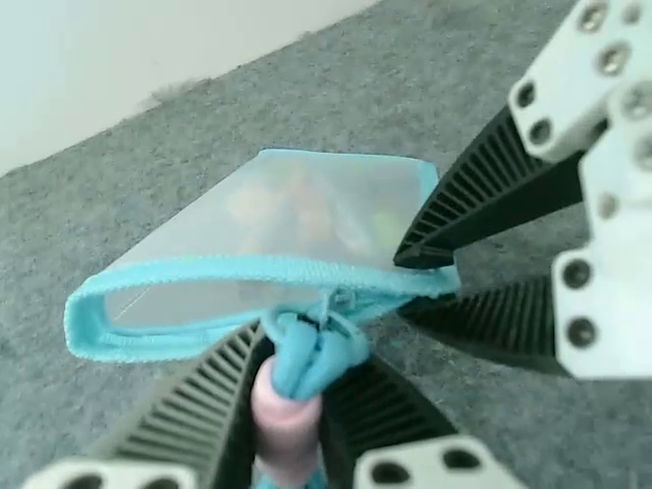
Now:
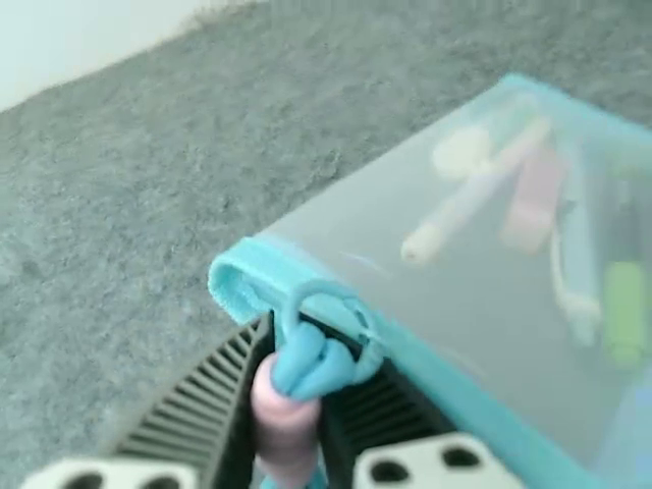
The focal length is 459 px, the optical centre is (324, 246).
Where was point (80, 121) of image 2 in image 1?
[47, 200]
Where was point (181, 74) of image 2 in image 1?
[142, 150]
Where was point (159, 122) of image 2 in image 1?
[123, 197]
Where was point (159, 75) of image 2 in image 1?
[121, 152]
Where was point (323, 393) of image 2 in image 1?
moved
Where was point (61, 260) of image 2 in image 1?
[34, 338]
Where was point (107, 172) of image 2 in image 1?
[75, 248]
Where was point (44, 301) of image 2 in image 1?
[18, 380]
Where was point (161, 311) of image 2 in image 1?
[132, 379]
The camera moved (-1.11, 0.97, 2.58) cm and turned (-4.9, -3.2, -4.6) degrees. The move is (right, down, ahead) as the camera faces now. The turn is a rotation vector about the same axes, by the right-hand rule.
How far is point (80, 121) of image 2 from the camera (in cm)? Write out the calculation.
Same point in image 1: (47, 200)
Lens distortion: small
Corrected for the turn = (47, 200) rotated by (4.9, 3.2, 4.6) degrees = (83, 141)
Disparity in y = 141 - 121 = 20 px
Pixels from centre = 141 - 246 = -105 px
Depth = (focal length × move down - pixels from centre × move ahead) / disparity = (459 × 0.97 - (-105) × 2.58) / 20 = (445.23 - (-270.9)) / 20 = 716.13 / 20 = 35.8 cm
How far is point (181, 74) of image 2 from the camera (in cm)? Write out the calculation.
Same point in image 1: (142, 150)
Lens distortion: small
Corrected for the turn = (142, 150) rotated by (4.9, 3.2, 4.6) degrees = (177, 97)
Disparity in y = 97 - 74 = 23 px
Pixels from centre = 97 - 246 = -149 px
Depth = (focal length × move down - pixels from centre × move ahead) / disparity = (459 × 0.97 - (-149) × 2.58) / 23 = (445.23 - (-384.42)) / 23 = 829.65 / 23 = 36.1 cm
